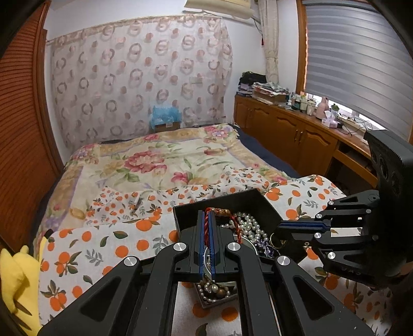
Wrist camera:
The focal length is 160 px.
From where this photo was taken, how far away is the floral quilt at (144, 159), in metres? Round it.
0.95 metres
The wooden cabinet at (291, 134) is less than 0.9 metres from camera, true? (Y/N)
N
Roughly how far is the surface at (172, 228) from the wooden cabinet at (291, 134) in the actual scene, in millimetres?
1486 millimetres
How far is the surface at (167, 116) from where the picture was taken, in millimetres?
1775 millimetres
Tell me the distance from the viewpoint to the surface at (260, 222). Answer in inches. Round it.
9 inches
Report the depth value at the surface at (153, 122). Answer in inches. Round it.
69 inches
